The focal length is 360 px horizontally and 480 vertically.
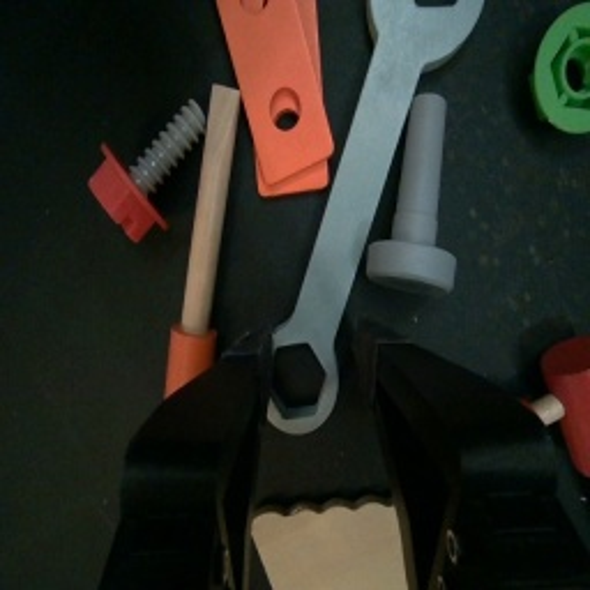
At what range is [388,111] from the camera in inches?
5.55

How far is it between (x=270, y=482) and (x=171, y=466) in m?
0.105

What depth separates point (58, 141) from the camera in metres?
0.167

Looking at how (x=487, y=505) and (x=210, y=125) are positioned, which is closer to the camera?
(x=487, y=505)

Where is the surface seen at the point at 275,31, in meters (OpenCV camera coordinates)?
(-0.008, -0.076, 0.138)

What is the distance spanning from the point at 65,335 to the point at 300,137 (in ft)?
0.437

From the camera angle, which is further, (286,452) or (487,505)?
(286,452)

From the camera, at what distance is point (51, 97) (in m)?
0.166

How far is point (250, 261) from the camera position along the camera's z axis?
0.530 ft

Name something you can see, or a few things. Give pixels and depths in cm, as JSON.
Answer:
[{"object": "pale bare-wood handle", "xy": [206, 213], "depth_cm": 14.8}, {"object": "matt black bench", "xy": [70, 300], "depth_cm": 17.3}]

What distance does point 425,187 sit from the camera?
0.133 meters

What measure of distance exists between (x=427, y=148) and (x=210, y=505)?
11.6 cm

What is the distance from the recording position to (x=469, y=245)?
0.153m

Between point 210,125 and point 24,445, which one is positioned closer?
point 210,125

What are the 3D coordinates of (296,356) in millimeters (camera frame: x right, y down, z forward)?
(0, 21, 162)

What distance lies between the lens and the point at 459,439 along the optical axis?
7.4 centimetres

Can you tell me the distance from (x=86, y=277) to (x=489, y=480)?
17.4 centimetres

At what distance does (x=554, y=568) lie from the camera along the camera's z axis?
6.4 cm
